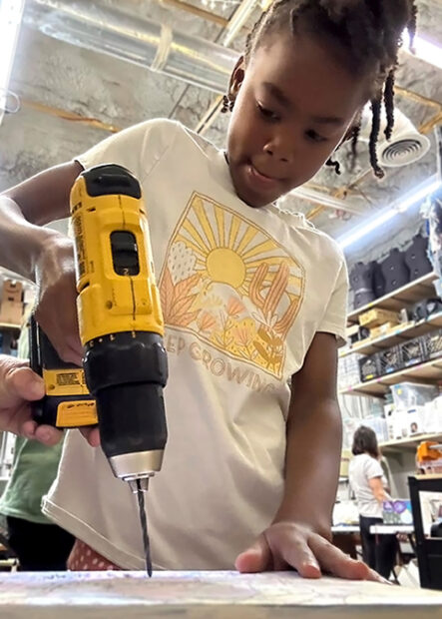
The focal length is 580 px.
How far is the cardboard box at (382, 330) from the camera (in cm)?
472.7
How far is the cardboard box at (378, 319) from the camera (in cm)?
478.9
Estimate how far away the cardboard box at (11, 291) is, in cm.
506.6
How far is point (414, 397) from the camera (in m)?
4.422
